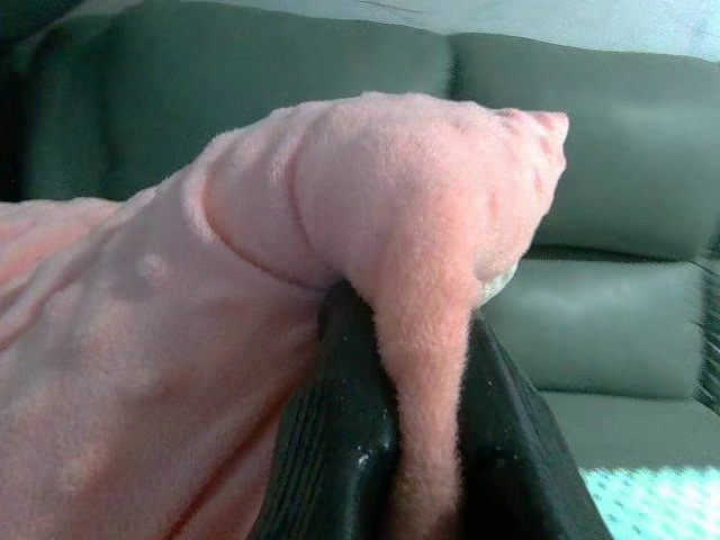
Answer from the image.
how far away is the spot at pixel <43, 503> from the camera in this shot
Reply in plain English.
=> From the lens, the spot at pixel <43, 503> is about 7.8 centimeters away.
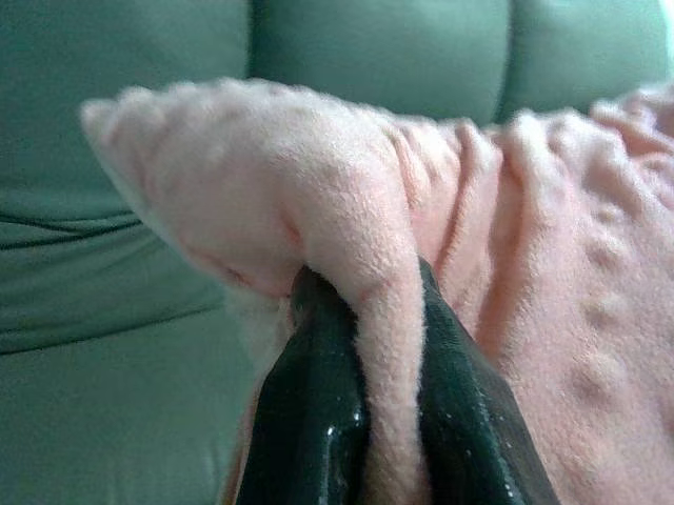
how far away is the spot at pixel <19, 229> from the camera in this shot
Reply in plain English.
=> From the lens, the spot at pixel <19, 229> is about 50.8 centimeters away.
